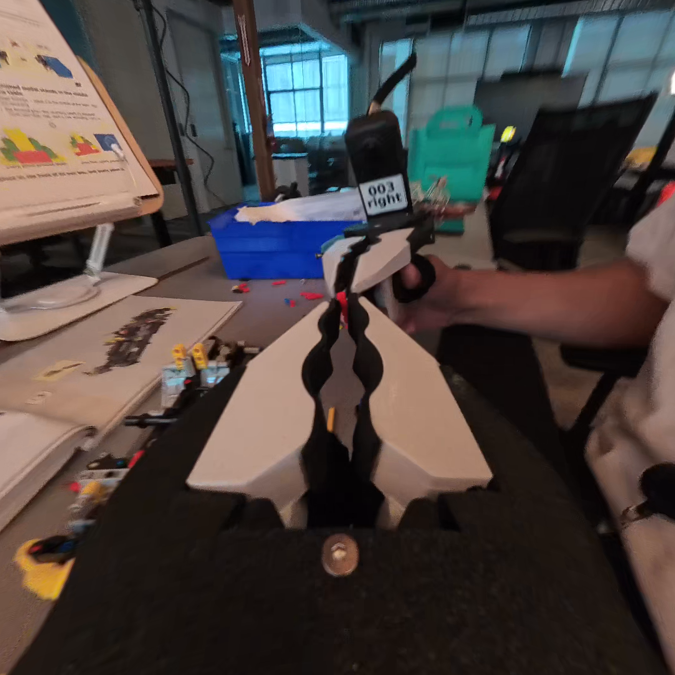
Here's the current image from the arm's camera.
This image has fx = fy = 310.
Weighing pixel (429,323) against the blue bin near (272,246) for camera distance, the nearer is pixel (429,323).
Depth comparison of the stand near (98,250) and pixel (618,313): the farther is the stand near (98,250).
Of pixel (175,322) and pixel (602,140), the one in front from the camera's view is pixel (175,322).
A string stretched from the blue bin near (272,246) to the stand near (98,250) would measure 29cm.
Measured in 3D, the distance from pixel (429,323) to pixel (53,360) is 42cm.
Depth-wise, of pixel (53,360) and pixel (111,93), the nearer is pixel (53,360).
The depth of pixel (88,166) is 44cm.
